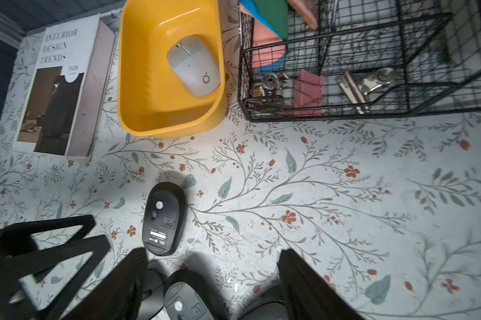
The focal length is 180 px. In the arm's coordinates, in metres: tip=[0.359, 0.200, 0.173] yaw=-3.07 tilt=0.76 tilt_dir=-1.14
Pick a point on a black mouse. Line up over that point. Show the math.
Black mouse: pixel (165, 209)
Going straight down, the gripper lands at: (253, 223)
Offset right in the picture ~ -0.118 m
Offset up in the picture ~ 0.015 m
Picture right, in the arm's axes = (cos(yaw), sin(yaw)) = (cos(-3.07), sin(-3.07)) = (-0.997, -0.072)
Picture up, in the arm's axes = (-sin(yaw), cos(yaw)) = (0.072, -0.997)
Move = offset right * picture right + offset up * picture up = -0.118 * (-0.997, -0.072) + 0.015 * (0.072, -0.997) = (0.119, -0.006) m
Goal = tip + move = (0.359, 0.200) + (0.119, -0.006) = (0.478, 0.194) m
Length of the move = sqrt(0.119**2 + (-0.006)**2) = 0.119 m
Lined up before the move (within 0.02 m)? 0.119 >= 0.02, so no
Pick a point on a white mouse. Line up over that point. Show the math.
White mouse: pixel (192, 62)
Going straight down, the gripper lands at: (253, 223)
Offset right in the picture ~ -0.074 m
Offset up in the picture ~ 0.214 m
Picture right, in the arm's axes = (cos(yaw), sin(yaw)) = (cos(-3.07), sin(-3.07)) = (-0.997, -0.072)
Picture up, in the arm's axes = (-sin(yaw), cos(yaw)) = (0.072, -0.997)
Move = offset right * picture right + offset up * picture up = -0.074 * (-0.997, -0.072) + 0.214 * (0.072, -0.997) = (0.089, -0.208) m
Goal = tip + move = (0.359, 0.200) + (0.089, -0.208) = (0.448, -0.008) m
Length of the move = sqrt(0.089**2 + (-0.208)**2) = 0.226 m
Lined up before the move (within 0.02 m)? 0.226 >= 0.02, so no
